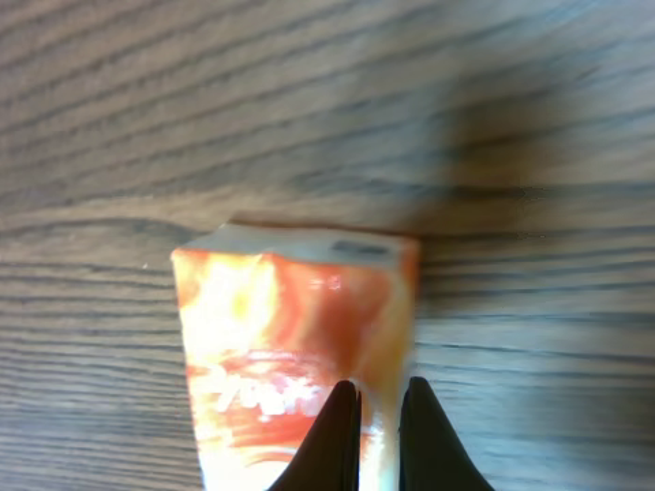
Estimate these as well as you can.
<question>Find the depth of the spot at column 452, row 465. Give it in m. Just the number.</question>
<answer>0.060</answer>
<question>Estimate the camera's range to the spot at column 475, row 379. Give it in m. Just the number.</question>
<answer>0.112</answer>
<question>State how much farther from the camera the spot at column 89, row 315 is than the spot at column 296, row 112. Give it in m. Just the number.</question>
<answer>0.044</answer>
<question>Could you estimate how far the spot at column 70, row 273 is from the camera in m? Just the number.</question>
<answer>0.148</answer>
<question>Of the two, the spot at column 103, row 437 and the spot at column 378, row 377, which is closest to the camera?</question>
<answer>spot at column 378, row 377</answer>
<question>Compute the norm of the vector from the spot at column 452, row 465 to the spot at column 103, row 437. Give it in m. Just the number.</question>
<answer>0.151</answer>
<question>Please determine how far apart the spot at column 296, row 112 and the spot at column 378, row 377 are. Give it in m. Just the number.</question>
<answer>0.066</answer>
